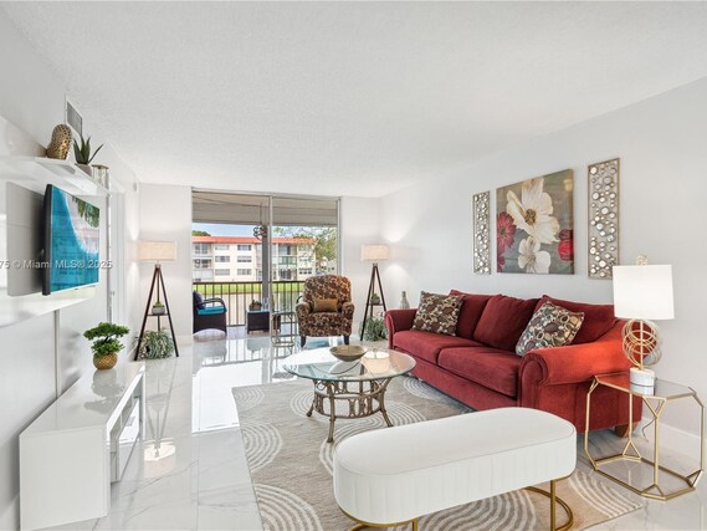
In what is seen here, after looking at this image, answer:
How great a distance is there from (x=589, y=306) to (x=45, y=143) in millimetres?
3844

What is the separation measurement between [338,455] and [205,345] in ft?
15.7

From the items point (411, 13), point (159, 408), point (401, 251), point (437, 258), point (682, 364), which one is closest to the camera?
point (411, 13)

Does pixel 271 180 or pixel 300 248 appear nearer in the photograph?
pixel 271 180

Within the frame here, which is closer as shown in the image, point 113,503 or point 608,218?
point 113,503

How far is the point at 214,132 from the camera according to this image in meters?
3.57

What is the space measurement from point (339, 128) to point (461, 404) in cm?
267

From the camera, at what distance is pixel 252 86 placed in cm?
267

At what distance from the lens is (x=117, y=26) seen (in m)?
2.01

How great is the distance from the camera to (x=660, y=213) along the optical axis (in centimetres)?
282

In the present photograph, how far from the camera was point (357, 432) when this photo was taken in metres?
2.90

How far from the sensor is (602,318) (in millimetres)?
2880

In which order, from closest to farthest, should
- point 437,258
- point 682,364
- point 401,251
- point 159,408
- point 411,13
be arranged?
point 411,13 < point 682,364 < point 159,408 < point 437,258 < point 401,251

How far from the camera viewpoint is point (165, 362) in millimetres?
4892

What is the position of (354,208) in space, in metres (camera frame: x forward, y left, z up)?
(7.10, -0.02, 1.03)

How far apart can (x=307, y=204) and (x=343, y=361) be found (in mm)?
4286

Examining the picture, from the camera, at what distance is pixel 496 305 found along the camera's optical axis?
3.78m

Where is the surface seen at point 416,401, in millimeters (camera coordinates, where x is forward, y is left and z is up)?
(3548, -572, -1224)

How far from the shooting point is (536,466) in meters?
1.80

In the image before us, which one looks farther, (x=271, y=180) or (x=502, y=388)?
(x=271, y=180)

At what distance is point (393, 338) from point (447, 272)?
1.39m

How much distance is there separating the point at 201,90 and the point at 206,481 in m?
2.53

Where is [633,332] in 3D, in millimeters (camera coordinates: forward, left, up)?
(2608, -1849, -444)
